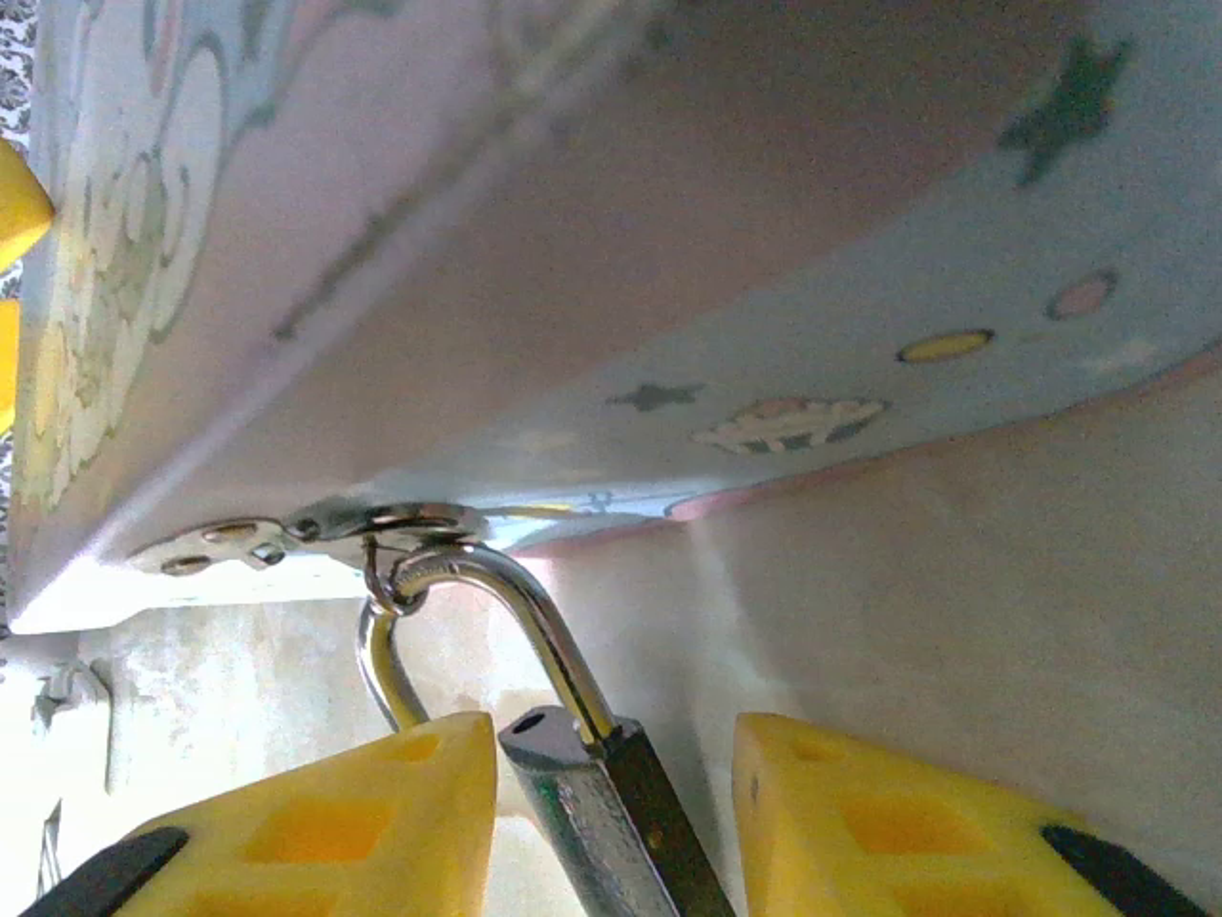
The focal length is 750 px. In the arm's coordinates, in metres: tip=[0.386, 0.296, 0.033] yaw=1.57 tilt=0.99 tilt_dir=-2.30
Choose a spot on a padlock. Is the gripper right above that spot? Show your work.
Padlock: at (592, 774)
Spot straight below the gripper: (616, 750)
Offset right in the picture ≈ -0.003 m
Offset up in the picture ≈ -0.003 m
Picture right, in the arm's axes = (cos(yaw), sin(yaw)) = (cos(1.57), sin(1.57)) = (0.001, 1.000)
Picture up, in the arm's axes = (-sin(yaw), cos(yaw)) = (-1.000, 0.001)
Move = offset right × picture right + offset up × picture up = -0.003 × (0.001, 1.000) + (-0.003) × (-1.000, 0.001) = (0.003, -0.003) m
New position = tip + move = (0.386, 0.296) + (0.003, -0.003) = (0.389, 0.293) m
Length of the move = √(0.003² + (-0.003)²) = 0.004 m
Lined up (within 0.02 m)? 0.004 < 0.02, so yes
